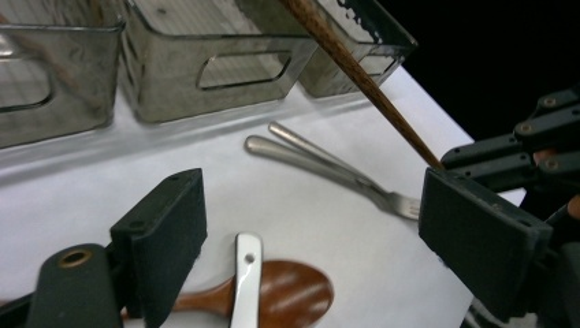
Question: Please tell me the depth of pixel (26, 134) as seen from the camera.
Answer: From the viewpoint of this photo, pixel (26, 134) is 16.0 centimeters away.

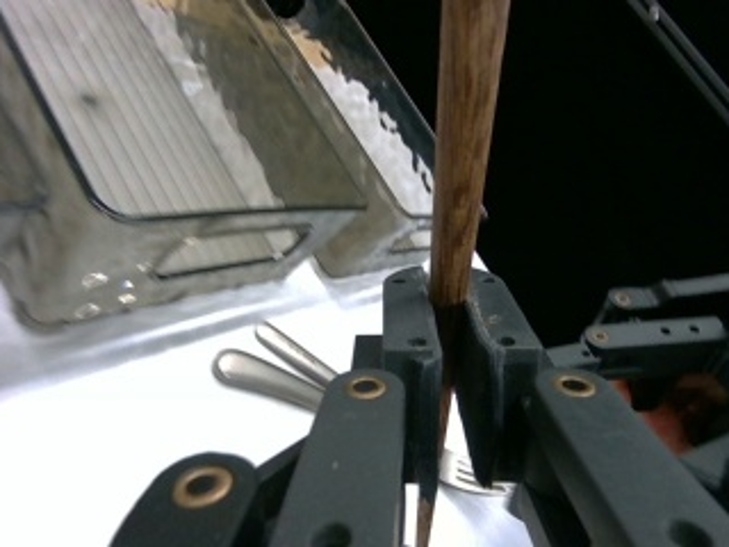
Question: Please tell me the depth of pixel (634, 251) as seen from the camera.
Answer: From the viewpoint of this photo, pixel (634, 251) is 104.8 centimeters away.

